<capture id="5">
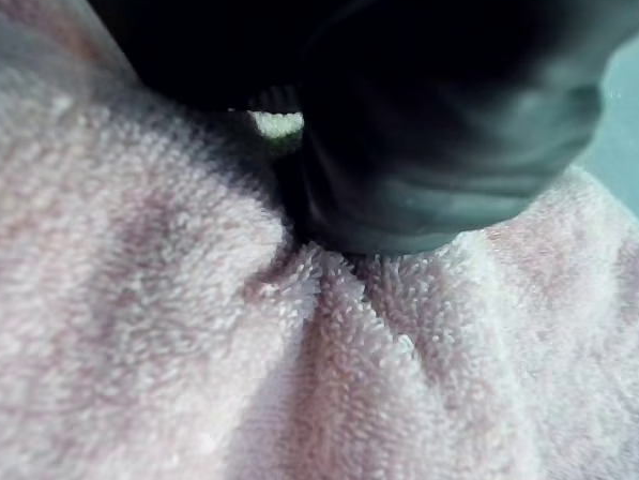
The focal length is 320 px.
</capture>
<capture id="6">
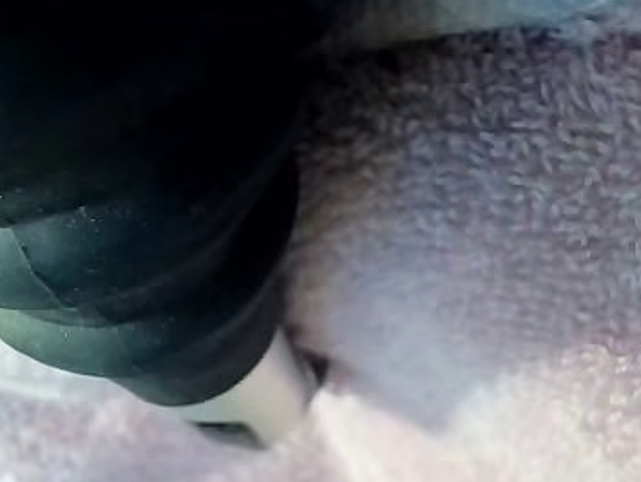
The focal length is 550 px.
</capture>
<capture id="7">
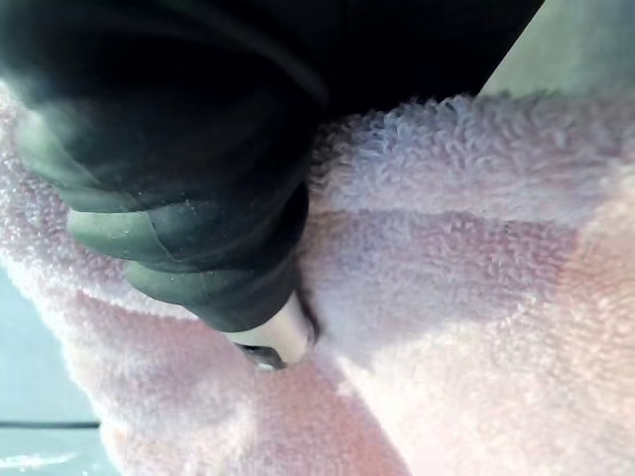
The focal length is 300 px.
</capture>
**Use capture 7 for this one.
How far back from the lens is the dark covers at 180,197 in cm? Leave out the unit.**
5.3

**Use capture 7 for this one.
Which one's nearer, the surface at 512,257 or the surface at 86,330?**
surface at 512,257

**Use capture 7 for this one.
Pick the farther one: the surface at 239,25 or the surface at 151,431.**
surface at 151,431

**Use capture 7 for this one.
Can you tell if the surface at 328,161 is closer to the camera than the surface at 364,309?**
yes

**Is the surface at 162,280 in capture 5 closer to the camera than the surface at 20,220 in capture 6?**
no

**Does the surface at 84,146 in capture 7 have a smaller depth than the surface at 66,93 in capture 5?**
yes

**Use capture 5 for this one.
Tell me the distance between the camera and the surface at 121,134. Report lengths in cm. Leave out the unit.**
7.9

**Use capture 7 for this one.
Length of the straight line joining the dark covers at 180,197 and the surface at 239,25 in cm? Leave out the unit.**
2.8

